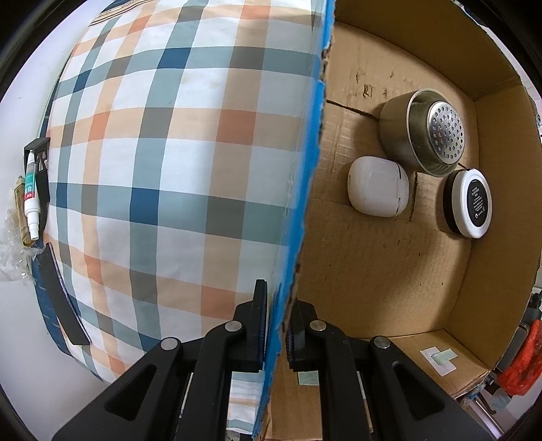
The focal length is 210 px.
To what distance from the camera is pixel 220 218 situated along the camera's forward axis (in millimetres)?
164

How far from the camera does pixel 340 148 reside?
157mm

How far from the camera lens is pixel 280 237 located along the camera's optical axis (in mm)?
165

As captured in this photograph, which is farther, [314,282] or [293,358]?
[314,282]

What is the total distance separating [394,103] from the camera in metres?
0.126

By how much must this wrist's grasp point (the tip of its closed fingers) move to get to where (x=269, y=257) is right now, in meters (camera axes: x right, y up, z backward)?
(-0.002, 0.013, -0.039)

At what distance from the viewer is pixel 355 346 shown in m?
0.068

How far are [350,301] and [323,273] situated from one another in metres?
0.042

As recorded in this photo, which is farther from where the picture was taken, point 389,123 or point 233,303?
point 233,303

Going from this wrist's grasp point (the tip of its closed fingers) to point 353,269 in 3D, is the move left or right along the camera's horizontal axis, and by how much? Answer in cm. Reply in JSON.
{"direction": "right", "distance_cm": 7.2}

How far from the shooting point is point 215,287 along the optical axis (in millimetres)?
171

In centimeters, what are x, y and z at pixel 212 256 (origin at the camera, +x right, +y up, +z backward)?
(-4.9, -2.2, -16.7)

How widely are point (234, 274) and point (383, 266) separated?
0.447 feet

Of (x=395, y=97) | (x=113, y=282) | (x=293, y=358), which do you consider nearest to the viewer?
(x=293, y=358)

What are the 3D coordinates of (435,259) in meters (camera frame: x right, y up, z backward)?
(0.180, -0.032, -0.176)

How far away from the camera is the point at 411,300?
0.182 m

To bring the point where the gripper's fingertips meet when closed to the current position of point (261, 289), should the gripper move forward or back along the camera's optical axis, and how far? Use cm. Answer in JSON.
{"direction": "back", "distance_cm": 2.5}

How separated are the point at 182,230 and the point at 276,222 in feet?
0.259

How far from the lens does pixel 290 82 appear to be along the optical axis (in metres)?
0.149

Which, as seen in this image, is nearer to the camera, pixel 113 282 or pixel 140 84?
pixel 140 84

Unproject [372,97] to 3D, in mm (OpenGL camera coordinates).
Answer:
(93, 123, -148)

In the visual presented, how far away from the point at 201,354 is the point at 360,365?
59 millimetres

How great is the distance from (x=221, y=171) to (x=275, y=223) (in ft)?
0.198

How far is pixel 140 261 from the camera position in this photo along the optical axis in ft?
0.540

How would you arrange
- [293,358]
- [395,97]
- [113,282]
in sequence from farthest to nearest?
1. [113,282]
2. [395,97]
3. [293,358]

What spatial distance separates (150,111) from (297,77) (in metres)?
0.137

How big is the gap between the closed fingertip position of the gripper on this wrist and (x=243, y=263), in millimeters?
46
